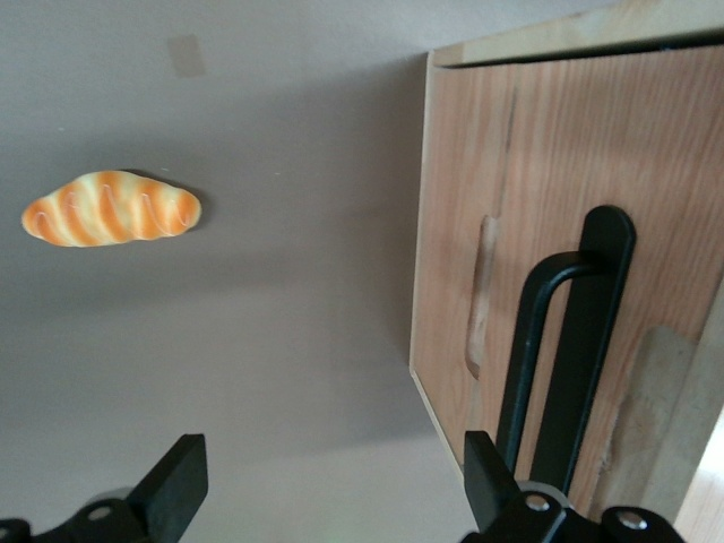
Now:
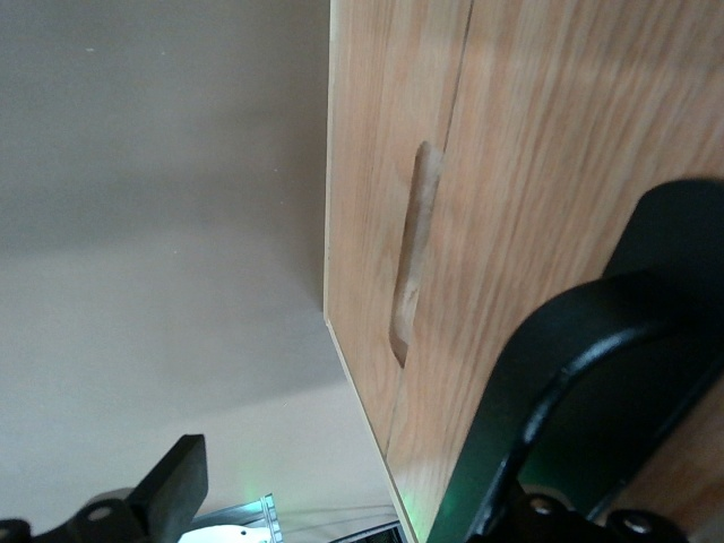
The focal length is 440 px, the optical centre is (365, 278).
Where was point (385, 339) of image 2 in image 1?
[461, 362]
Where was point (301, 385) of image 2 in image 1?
[388, 434]
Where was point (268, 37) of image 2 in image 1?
[382, 163]
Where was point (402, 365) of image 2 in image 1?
[476, 377]
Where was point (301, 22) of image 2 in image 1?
[403, 153]
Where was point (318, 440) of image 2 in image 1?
[399, 497]
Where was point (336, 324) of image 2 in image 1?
[421, 370]
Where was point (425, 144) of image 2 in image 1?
[486, 217]
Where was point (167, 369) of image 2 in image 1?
[285, 405]
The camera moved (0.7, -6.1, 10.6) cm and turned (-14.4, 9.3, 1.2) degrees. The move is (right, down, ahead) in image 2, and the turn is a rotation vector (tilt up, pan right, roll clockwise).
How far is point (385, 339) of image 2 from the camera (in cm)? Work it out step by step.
Match in image 1: (461, 362)
Lens distortion: small
Without the rotation = (461, 362) rotated by (14.4, -9.3, -1.2) degrees = (387, 248)
Shift in y = 248 - 339 = -91 px
Pixels from centre = 248 - 278 = -30 px
Depth = (focal length · move down - pixels from centre · move ahead) / shift = (440 · (-6.1) - (-30) · 10.6) / (-91) = (-2684 - (-318)) / (-91) = -2366 / (-91) = 26.0 cm
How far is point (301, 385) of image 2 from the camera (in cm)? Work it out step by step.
Match in image 1: (388, 434)
Lens distortion: small
Without the rotation = (388, 434) rotated by (14.4, -9.3, -1.2) degrees = (319, 318)
Shift in y = 318 - 385 = -67 px
Pixels from centre = 318 - 278 = 40 px
Depth = (focal length · move down - pixels from centre · move ahead) / shift = (440 · (-6.1) - 40 · 10.6) / (-67) = (-2684 - 424) / (-67) = -3108 / (-67) = 46.4 cm
